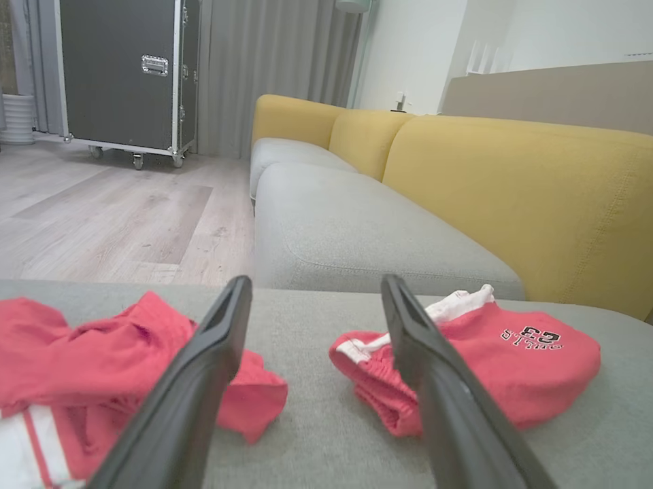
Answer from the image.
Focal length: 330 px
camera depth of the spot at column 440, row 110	1.84 m
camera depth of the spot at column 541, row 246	0.78 m
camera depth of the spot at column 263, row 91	3.30 m
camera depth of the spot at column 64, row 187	1.71 m
